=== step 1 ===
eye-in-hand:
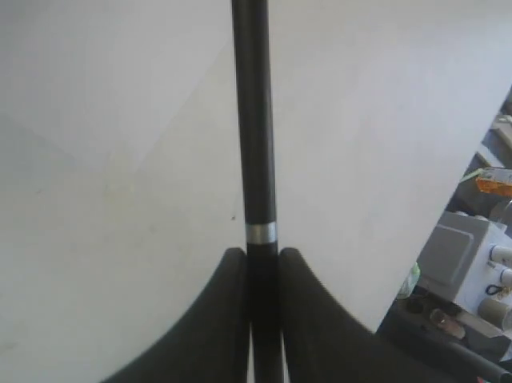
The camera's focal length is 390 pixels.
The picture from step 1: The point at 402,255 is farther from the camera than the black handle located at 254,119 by 320 mm.
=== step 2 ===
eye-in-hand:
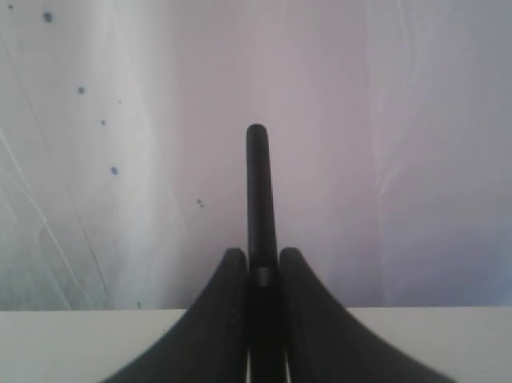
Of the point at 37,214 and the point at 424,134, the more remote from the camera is the point at 37,214.
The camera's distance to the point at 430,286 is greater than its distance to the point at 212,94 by 81 mm.
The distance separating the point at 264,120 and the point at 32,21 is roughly 276 mm.
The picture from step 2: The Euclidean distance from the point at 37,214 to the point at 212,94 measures 332 mm.
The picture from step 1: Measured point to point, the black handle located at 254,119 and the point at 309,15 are 283 mm apart.
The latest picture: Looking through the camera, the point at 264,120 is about 437 mm away.
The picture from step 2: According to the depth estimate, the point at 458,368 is 352 mm from the camera.
